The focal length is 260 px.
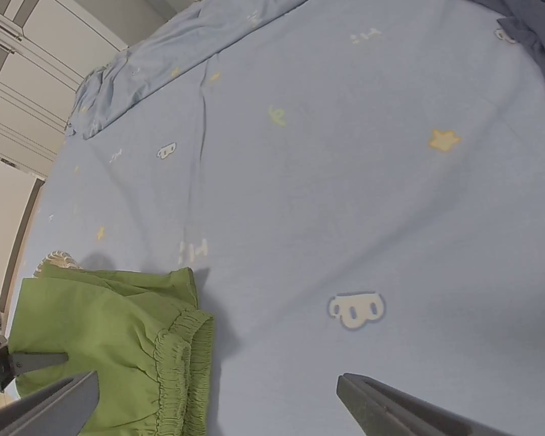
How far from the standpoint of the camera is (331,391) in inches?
8.24

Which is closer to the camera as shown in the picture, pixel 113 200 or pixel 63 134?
pixel 113 200

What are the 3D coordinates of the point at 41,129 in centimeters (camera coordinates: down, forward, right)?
(-65.9, 129.8, -150.1)

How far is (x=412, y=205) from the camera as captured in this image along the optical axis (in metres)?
0.26

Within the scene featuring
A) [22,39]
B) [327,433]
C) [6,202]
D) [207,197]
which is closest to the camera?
[327,433]

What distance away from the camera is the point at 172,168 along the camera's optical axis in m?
0.45

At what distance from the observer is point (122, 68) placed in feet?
2.51

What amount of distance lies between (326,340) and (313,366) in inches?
1.09

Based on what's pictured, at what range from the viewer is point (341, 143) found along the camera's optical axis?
320mm

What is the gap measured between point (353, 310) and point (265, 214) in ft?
0.49

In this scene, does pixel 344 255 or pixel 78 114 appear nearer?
pixel 344 255

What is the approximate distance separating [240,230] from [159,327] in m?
0.15

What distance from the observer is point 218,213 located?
1.168 ft

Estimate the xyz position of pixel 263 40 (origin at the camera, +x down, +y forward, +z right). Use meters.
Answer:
(-0.371, 0.504, -0.003)

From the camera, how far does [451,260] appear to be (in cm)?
21.9

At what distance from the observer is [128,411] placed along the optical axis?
0.692ft

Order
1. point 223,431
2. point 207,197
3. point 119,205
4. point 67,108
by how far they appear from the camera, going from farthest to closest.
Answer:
point 67,108 > point 119,205 > point 207,197 > point 223,431

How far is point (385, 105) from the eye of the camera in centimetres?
31.5

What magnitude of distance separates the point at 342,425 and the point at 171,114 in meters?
0.62

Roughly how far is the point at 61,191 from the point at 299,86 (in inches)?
33.92

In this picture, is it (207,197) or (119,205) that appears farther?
(119,205)

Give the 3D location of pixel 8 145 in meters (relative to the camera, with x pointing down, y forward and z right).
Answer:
(-0.634, 1.325, -1.921)

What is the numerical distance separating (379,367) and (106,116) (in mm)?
940
